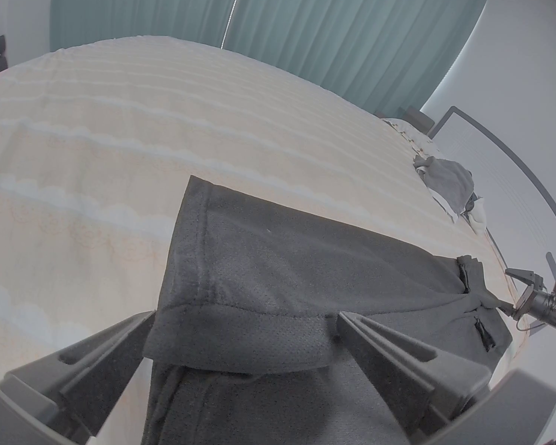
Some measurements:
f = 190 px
The photo places the point at 330,154 at a depth of 295 millimeters.
Between the point at 83,317 and the point at 368,260, the one lying at greater depth is the point at 368,260.
In this image, the depth of the point at 319,83 is roughly 1298 millimeters.
The distance between the lens and the point at 346,170 is 284 millimeters.
Of the point at 80,249 and the point at 280,176, the camera is closer to the point at 80,249.
The Euclidean distance from the point at 83,317 to the point at 80,249 measures 40 millimeters.
